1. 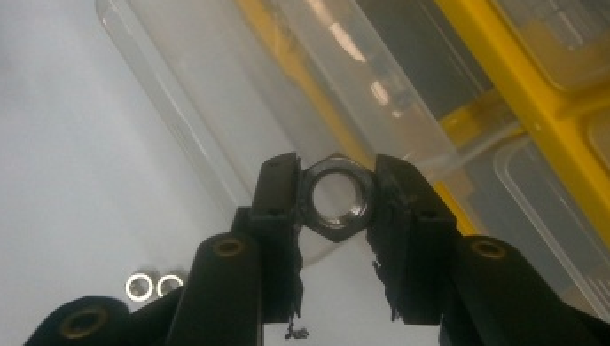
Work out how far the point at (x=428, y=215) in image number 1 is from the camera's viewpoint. Around 77 mm.
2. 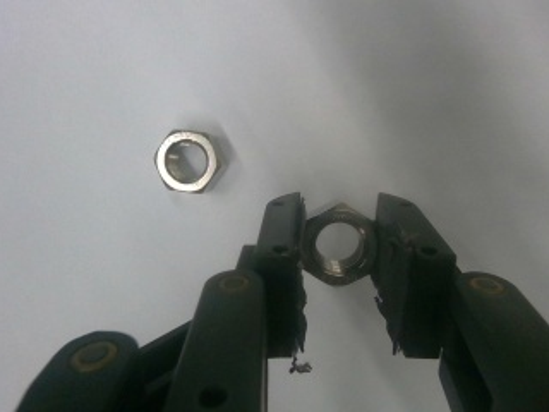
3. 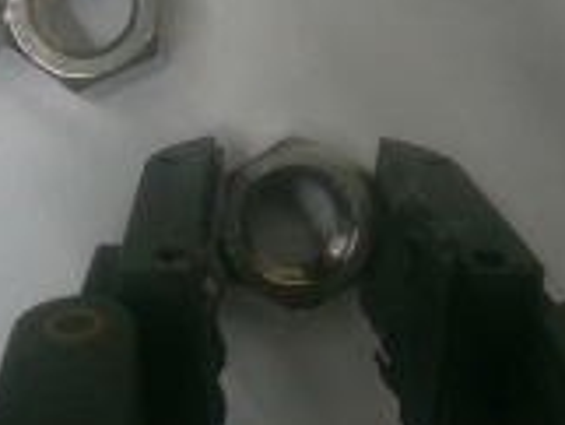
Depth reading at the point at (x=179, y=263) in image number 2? Around 147 mm.
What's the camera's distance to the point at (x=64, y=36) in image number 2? Around 141 mm.
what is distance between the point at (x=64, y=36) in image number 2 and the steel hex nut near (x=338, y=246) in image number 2 Around 126 mm.
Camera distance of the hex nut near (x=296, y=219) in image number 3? Around 96 mm.
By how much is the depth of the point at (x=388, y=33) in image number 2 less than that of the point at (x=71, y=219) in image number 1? 169 mm.
